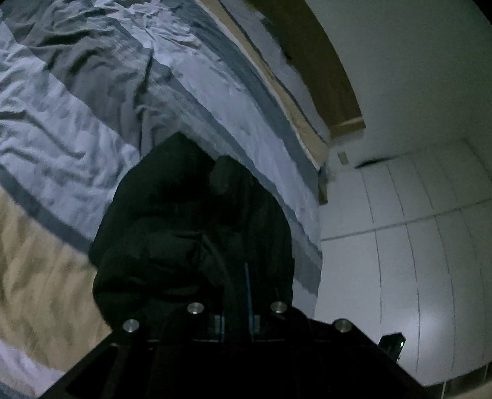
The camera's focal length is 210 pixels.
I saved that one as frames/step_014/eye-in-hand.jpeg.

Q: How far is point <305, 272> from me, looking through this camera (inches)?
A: 34.4 in
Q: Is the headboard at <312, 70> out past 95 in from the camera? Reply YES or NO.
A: NO
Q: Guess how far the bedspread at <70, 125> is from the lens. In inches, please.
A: 9.4 in
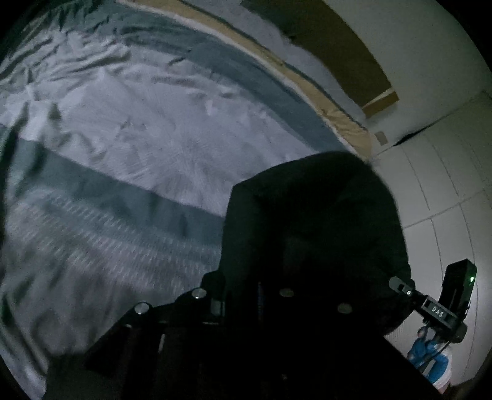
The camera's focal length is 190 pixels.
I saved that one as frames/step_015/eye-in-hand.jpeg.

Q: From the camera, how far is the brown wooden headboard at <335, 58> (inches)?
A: 32.2 in
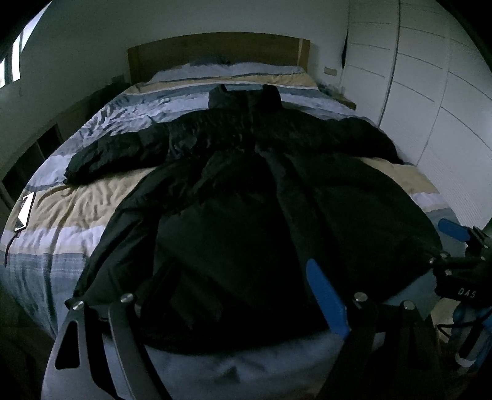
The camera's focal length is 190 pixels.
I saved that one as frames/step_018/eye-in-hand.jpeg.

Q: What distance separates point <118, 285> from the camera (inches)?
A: 6.4 in
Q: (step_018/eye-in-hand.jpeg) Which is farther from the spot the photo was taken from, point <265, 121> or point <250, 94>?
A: point <250, 94>
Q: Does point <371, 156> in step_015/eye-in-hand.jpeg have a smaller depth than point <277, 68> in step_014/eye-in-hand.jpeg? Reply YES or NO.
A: NO
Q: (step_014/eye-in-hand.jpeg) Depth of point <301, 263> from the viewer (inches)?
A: 33.4 in
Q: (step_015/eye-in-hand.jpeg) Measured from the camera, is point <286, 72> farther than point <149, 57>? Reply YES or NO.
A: YES
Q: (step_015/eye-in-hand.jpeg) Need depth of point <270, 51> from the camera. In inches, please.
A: 25.7 in
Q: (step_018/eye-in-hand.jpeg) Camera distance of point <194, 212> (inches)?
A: 9.5 in
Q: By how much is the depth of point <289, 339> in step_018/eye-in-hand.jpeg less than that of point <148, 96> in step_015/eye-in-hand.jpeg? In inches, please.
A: 2.7 in
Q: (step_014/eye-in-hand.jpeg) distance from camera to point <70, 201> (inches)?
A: 9.0 in
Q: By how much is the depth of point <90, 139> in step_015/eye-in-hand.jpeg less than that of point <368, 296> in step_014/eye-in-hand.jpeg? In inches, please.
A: 43.6 in
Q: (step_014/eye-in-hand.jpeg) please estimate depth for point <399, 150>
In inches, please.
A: 68.8 in
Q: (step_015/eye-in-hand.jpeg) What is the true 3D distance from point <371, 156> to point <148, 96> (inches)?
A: 75.4 in
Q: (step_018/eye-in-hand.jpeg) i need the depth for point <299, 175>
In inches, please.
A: 12.1 in
